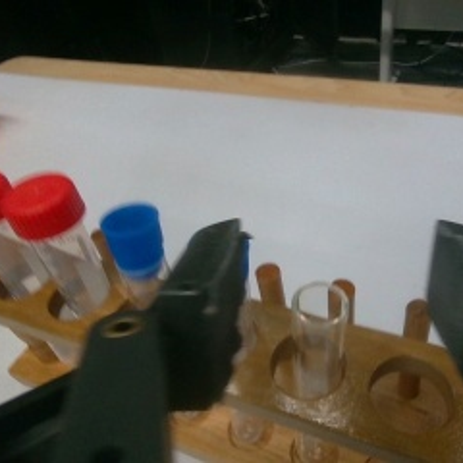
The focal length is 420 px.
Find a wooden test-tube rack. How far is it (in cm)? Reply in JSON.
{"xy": [386, 427], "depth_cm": 11.0}
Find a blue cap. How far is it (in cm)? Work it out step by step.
Location: (132, 228)
Edges: (126, 204), (140, 276)
Apparent size = sqrt((140 - 126)**2 + (276 - 204)**2) = 73 px
Physical size ~ 2.2 cm
Depth = focal length * physical size / apparent size = 420 * 2.2 / 73 = 12.7 cm
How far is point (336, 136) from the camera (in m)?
0.38
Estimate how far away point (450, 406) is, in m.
0.11
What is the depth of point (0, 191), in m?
0.13
